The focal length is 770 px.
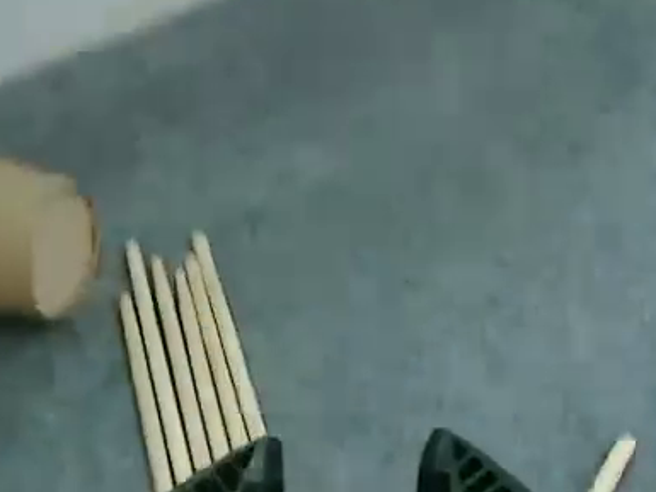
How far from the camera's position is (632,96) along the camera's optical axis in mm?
390

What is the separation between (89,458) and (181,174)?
0.522 ft

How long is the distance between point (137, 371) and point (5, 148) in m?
0.186

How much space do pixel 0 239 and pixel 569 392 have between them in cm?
21.4

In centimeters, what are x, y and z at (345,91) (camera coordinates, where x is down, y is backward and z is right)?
(-8.3, -42.2, 0.9)

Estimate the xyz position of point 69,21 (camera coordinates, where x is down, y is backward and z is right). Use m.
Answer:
(-0.118, -0.421, -0.136)

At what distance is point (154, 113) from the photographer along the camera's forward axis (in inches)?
16.82

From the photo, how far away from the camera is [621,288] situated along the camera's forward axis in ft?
0.993

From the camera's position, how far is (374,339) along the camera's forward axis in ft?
0.971

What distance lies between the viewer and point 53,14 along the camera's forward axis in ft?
1.360

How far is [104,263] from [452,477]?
0.258m

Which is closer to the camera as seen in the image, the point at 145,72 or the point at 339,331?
the point at 339,331

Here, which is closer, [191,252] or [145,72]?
[191,252]

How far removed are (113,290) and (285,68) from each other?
0.180 meters

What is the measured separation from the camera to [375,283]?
0.317m

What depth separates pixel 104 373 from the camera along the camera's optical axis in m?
0.299

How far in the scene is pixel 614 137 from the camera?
36.9 cm

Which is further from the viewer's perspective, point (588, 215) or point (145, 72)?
point (145, 72)

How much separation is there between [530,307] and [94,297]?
0.181 metres

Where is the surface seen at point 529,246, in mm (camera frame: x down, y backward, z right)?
(0, -324, 85)

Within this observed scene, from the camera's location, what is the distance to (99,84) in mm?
454
